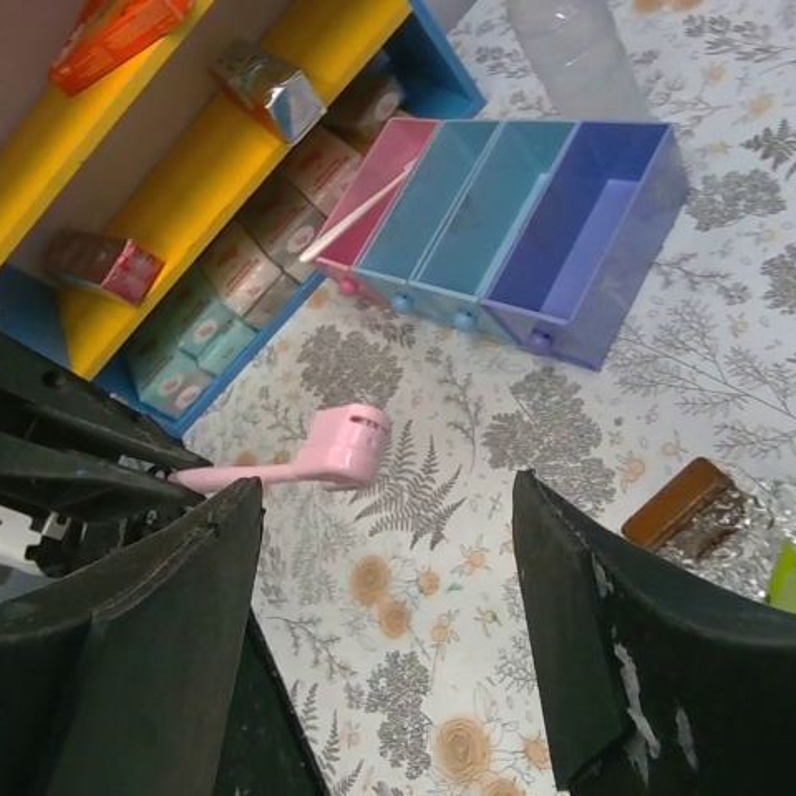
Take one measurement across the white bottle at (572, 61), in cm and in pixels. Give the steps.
Real size ≈ 6.2 cm
Edge pixels: (538, 75), (621, 43)
Apparent size = √((621 − 538)² + (75 − 43)²) = 89 px
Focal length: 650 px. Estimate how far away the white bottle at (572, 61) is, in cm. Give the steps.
Distance = focal length × real size ÷ apparent size = 650 × 6.2 ÷ 89 = 45.3 cm
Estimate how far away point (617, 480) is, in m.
0.445
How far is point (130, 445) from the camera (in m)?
0.295
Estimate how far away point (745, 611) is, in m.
0.073
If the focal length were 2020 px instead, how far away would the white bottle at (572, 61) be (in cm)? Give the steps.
Distance = focal length × real size ÷ apparent size = 2020 × 6.2 ÷ 89 = 140.7 cm
